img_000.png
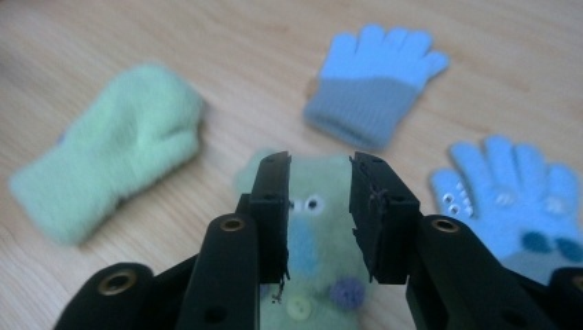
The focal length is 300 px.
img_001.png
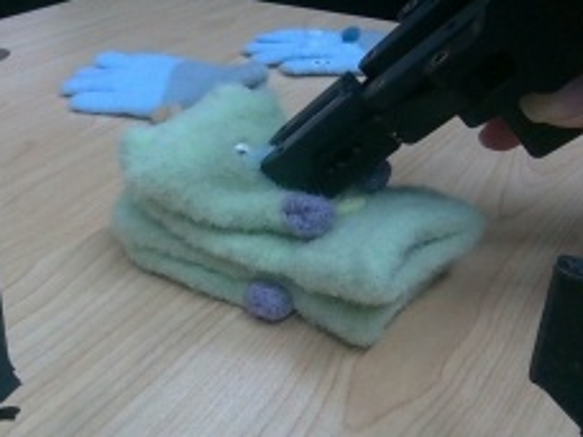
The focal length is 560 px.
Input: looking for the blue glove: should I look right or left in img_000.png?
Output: right
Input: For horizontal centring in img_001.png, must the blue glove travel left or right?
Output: right
